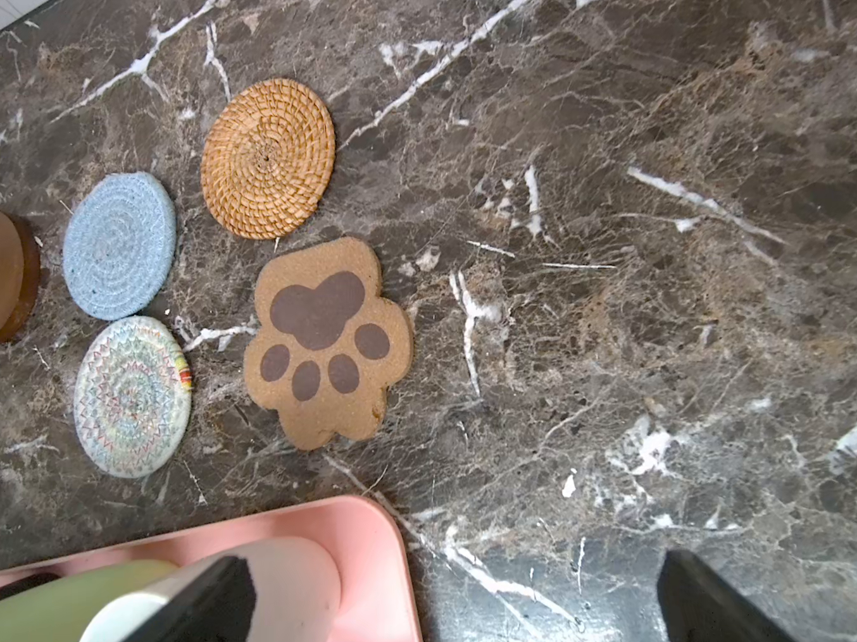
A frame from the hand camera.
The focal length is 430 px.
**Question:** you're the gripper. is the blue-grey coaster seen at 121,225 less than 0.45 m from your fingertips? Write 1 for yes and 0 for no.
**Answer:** 1

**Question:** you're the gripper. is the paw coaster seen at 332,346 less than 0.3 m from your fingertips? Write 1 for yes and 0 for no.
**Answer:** 1

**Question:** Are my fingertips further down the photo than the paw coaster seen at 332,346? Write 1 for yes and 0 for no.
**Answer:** 1

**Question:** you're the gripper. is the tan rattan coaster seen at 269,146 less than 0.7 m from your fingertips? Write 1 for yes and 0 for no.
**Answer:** 1

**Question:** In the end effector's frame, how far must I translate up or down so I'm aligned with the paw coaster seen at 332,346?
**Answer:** down 0.038 m

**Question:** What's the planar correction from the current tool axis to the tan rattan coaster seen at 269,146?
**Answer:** left 0.131 m and up 0.066 m

